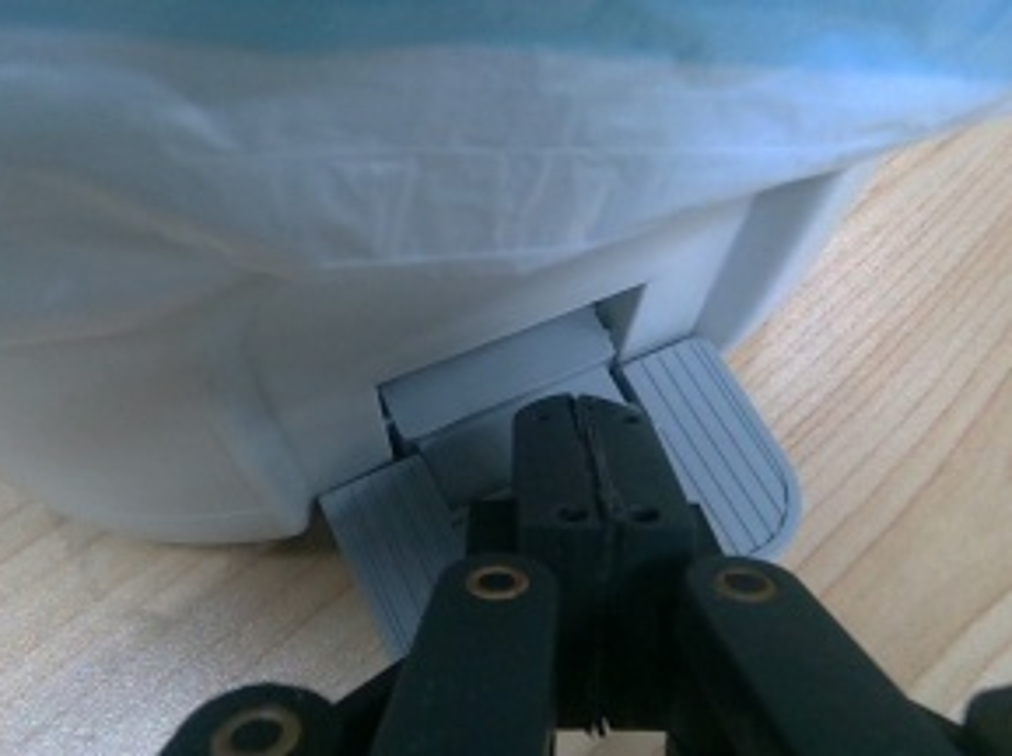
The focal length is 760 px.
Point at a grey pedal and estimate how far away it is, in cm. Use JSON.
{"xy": [730, 463], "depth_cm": 10.0}
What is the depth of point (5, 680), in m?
0.111
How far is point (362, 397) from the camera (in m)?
0.082
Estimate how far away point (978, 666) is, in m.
0.117
